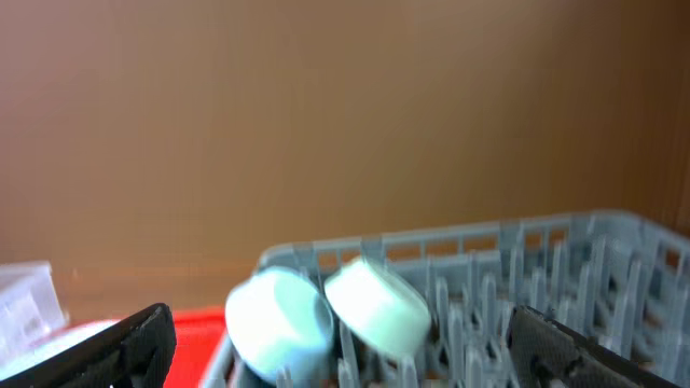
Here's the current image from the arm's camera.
- how about the spot at [622, 100], is it farther than 37 centimetres from the camera
= yep
- what is distance of the spot at [553, 330] to the camera
I need it in centimeters.
= 7.6
- Need depth of the spot at [65, 162] from the camera. I need it in centimeters.
= 64.4
- Any idea how far the spot at [553, 330] is from the spot at [589, 196]? I need it in centimeters.
= 65.7
- Distance between the spot at [65, 162] and the spot at [363, 172] please
I need it in centimeters.
= 55.4
- Camera distance of the spot at [516, 136]? I need it in centimeters.
= 58.3
- Are the camera and the spot at [363, 172] separated by more than 100 centimetres?
= nope
